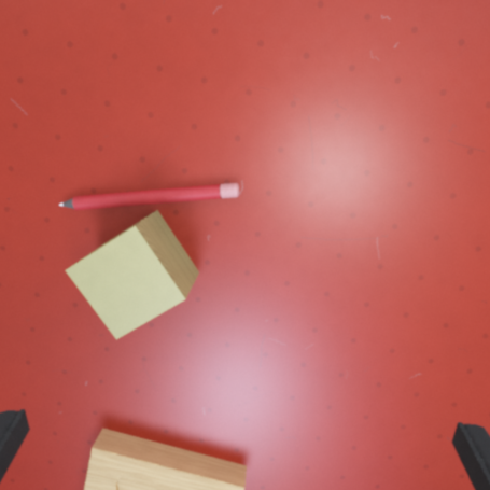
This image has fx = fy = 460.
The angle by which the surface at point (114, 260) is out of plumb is 90 deg.
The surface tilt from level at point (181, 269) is 90 deg.
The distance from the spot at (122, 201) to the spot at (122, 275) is 2 in.
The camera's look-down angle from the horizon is 75 deg.
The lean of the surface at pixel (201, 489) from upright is 90 deg.
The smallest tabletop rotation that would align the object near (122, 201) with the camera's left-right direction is 5 deg.
